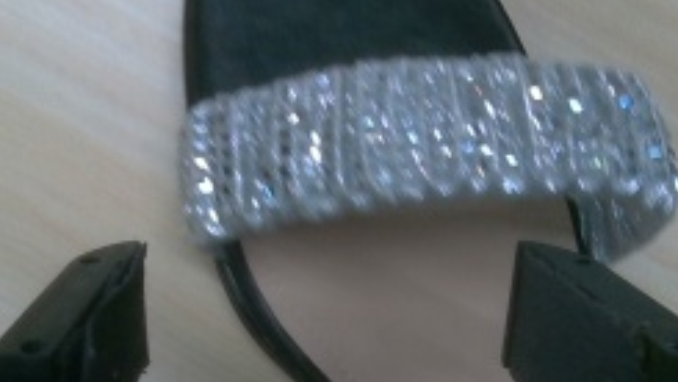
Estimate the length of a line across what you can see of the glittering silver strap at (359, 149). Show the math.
Actual size ≈ 10.3 cm
Endpoints: (185, 142), (674, 162)
Size in pixels = √((674 - 185)² + (162 - 142)²) = 489 px
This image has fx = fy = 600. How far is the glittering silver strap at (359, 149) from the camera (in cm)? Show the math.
Distance from the camera = focal length × actual size / size in pixels = 600 × 10.3 / 489 = 12.6 cm
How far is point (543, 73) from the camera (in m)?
0.119
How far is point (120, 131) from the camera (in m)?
0.163
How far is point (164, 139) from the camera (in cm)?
16.3
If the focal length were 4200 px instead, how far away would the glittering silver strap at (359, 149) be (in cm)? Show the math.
Distance from the camera = focal length × actual size / size in pixels = 4200 × 10.3 / 489 = 88.5 cm
